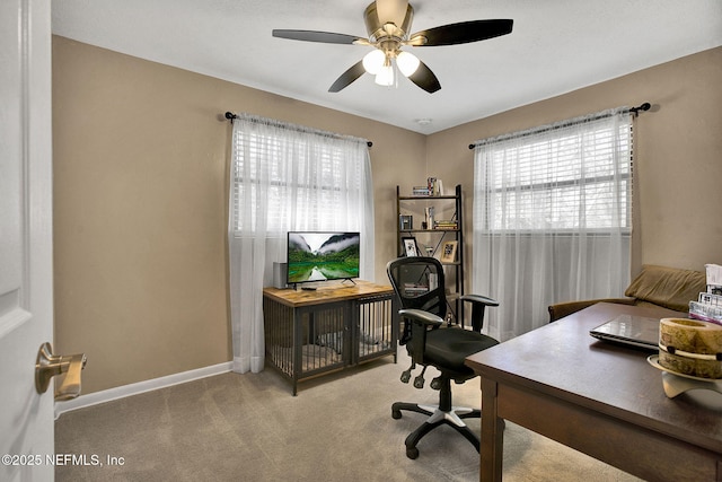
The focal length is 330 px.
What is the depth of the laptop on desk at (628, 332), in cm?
128.4
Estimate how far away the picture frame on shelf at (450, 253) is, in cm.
397.3
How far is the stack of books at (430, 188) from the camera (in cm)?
396.9
